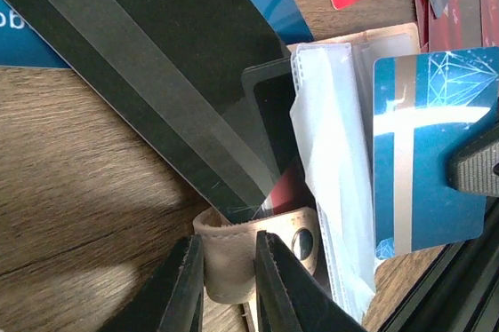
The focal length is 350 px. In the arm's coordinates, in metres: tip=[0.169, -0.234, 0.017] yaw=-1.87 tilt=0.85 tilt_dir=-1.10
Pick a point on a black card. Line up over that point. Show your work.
Black card: at (145, 45)
Where the gripper would land: (229, 254)
Offset right in the picture ≈ -0.025 m
Offset up in the picture ≈ 0.055 m
Picture right, in the arm's axes = (cos(yaw), sin(yaw)) = (cos(-1.87), sin(-1.87)) = (-0.295, -0.956)
Picture up, in the arm's axes = (-sin(yaw), cos(yaw)) = (0.956, -0.295)
Move = offset right · picture right + offset up · picture up = -0.025 · (-0.295, -0.956) + 0.055 · (0.956, -0.295) = (0.060, 0.008) m
Goal = tip + move = (0.169, -0.234) + (0.060, 0.008) = (0.229, -0.226) m
Distance to move = √(0.060² + 0.008²) = 0.061 m
Lined up before moving (within 0.02 m)? 0.061 ≥ 0.02, so no
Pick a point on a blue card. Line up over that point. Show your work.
Blue card: at (428, 153)
Where the gripper would land: (229, 254)
Offset right in the picture ≈ 0.084 m
Offset up in the picture ≈ 0.029 m
Picture right, in the arm's axes = (cos(yaw), sin(yaw)) = (cos(-1.87), sin(-1.87)) = (-0.295, -0.956)
Picture up, in the arm's axes = (-sin(yaw), cos(yaw)) = (0.956, -0.295)
Move = offset right · picture right + offset up · picture up = 0.084 · (-0.295, -0.956) + 0.029 · (0.956, -0.295) = (0.003, -0.089) m
Goal = tip + move = (0.169, -0.234) + (0.003, -0.089) = (0.172, -0.323) m
Distance to move = √(0.003² + (-0.089)²) = 0.089 m
Lined up before moving (within 0.02 m)? 0.089 ≥ 0.02, so no
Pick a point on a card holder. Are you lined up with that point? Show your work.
Card holder: at (384, 44)
Where the gripper would land: (229, 254)
Offset right in the picture ≈ 0.099 m
Offset up in the picture ≈ 0.083 m
Picture right, in the arm's axes = (cos(yaw), sin(yaw)) = (cos(-1.87), sin(-1.87)) = (-0.295, -0.956)
Picture up, in the arm's axes = (-sin(yaw), cos(yaw)) = (0.956, -0.295)
Move = offset right · picture right + offset up · picture up = 0.099 · (-0.295, -0.956) + 0.083 · (0.956, -0.295) = (0.050, -0.119) m
Goal = tip + move = (0.169, -0.234) + (0.050, -0.119) = (0.219, -0.353) m
Distance to move = √(0.050² + (-0.119)²) = 0.129 m
Lined up (within 0.02 m)? 0.129 ≥ 0.02, so no
